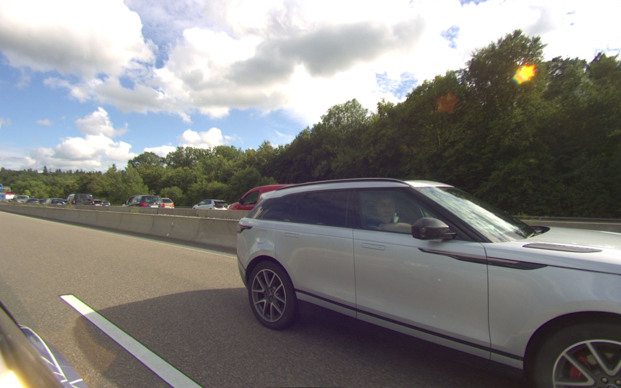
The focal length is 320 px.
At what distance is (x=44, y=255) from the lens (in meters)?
8.73

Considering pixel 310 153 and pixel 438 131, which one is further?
pixel 310 153

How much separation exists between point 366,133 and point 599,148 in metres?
25.1

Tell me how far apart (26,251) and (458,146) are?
38.4m

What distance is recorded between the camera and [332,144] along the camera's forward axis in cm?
5553

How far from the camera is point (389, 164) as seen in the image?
45.2 m

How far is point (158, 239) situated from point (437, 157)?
3964 centimetres

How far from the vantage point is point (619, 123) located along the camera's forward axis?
33485mm

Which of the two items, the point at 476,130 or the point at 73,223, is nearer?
the point at 73,223

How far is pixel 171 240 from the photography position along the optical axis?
37.4 feet

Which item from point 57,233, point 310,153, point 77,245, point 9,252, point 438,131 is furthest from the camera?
point 310,153

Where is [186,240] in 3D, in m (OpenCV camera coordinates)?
(-4.00, 1.55, 10.83)

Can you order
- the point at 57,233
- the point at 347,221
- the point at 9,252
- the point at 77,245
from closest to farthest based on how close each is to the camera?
the point at 347,221, the point at 9,252, the point at 77,245, the point at 57,233

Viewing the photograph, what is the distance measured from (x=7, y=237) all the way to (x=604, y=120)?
163 ft

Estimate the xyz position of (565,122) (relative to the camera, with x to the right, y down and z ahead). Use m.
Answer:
(28.76, -7.56, 35.69)

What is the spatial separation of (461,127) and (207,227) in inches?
1398

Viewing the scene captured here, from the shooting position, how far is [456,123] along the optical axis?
3810cm

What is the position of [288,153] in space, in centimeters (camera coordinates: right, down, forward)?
(-309, -688, 5849)

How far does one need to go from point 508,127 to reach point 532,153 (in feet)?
17.2

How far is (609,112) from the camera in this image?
1372 inches

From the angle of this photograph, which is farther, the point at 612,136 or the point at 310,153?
the point at 310,153

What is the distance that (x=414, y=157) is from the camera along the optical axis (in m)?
41.4

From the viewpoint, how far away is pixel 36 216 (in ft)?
91.4
